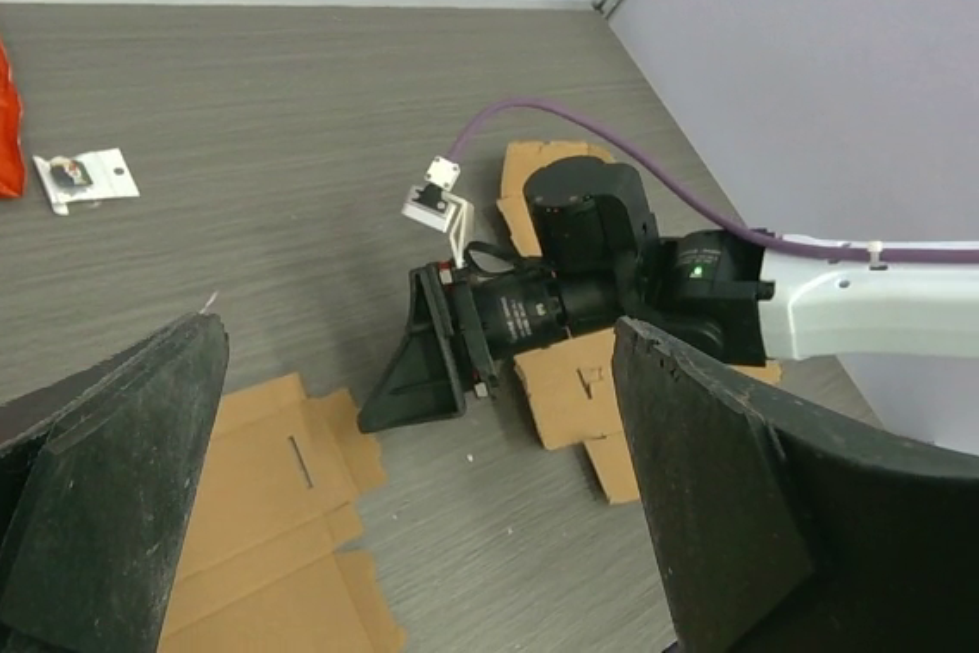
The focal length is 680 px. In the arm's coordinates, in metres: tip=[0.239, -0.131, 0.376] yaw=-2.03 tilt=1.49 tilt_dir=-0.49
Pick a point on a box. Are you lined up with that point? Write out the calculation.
Box: at (264, 583)
Going straight down, the gripper lands at: (206, 576)
Gap right in the picture ~ 0.038 m
Gap up in the picture ~ -0.002 m
Picture right, in the arm's axes = (cos(yaw), sin(yaw)) = (cos(-2.03), sin(-2.03)) = (-0.443, -0.896)
Picture up, in the arm's axes = (-sin(yaw), cos(yaw)) = (0.896, -0.443)
Move = gap right * picture right + gap up * picture up = 0.038 * (-0.443, -0.896) + (-0.002) * (0.896, -0.443) = (-0.019, -0.033) m
New position = tip + move = (0.239, -0.131) + (-0.019, -0.033) = (0.220, -0.164) m
Length of the move = sqrt((-0.019)**2 + (-0.033)**2) = 0.038 m
Lined up (within 0.02 m)? 0.038 >= 0.02, so no
